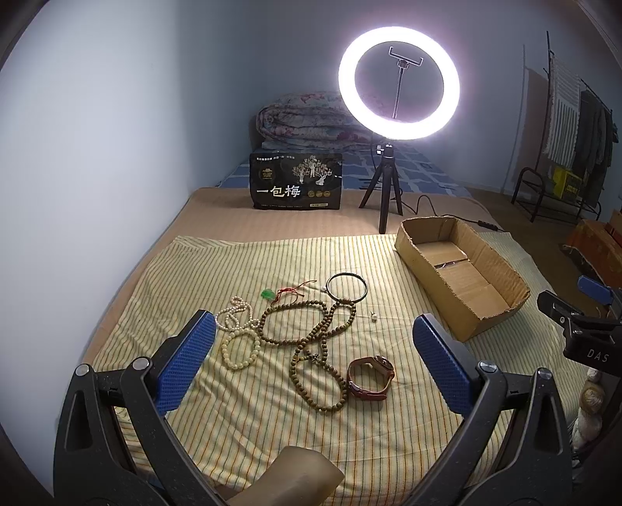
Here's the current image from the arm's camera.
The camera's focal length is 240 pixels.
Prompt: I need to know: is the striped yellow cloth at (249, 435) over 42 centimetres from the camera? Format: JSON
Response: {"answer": false}

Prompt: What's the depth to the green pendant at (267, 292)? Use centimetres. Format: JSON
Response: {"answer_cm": 38}

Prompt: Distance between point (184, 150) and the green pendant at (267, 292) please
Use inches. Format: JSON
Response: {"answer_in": 20}

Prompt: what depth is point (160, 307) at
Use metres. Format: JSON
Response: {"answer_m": 0.34}

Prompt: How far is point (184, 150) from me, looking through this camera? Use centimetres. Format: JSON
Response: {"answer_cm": 60}

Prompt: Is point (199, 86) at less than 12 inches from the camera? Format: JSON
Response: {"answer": false}

